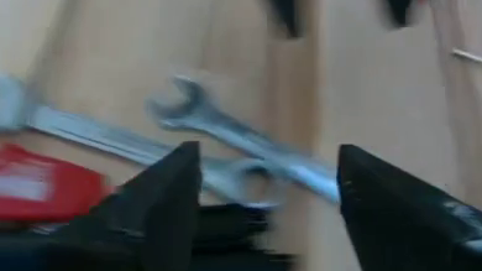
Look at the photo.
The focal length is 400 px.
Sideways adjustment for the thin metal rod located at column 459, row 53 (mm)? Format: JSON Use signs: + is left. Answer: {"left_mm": -115}
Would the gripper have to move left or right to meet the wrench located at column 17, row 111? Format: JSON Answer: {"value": "left"}
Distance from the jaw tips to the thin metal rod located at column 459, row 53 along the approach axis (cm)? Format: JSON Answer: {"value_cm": 12.0}
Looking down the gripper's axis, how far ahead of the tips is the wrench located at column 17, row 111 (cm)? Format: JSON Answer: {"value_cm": 5.5}
